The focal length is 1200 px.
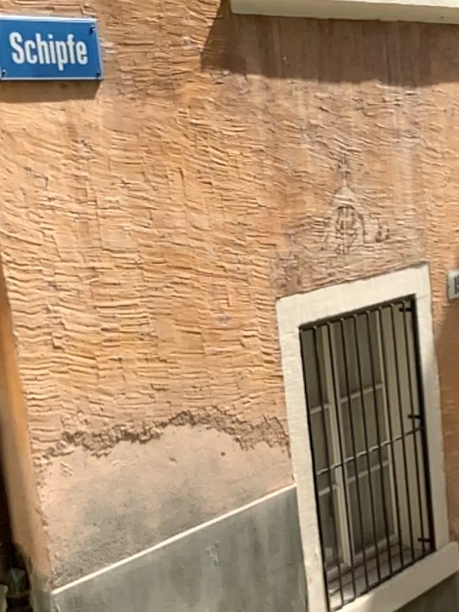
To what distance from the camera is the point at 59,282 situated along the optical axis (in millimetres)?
4480

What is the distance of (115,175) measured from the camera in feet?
15.5

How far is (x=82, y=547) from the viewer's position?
4.55m

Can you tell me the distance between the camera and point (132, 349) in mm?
4779

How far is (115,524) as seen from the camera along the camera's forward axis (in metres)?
4.70
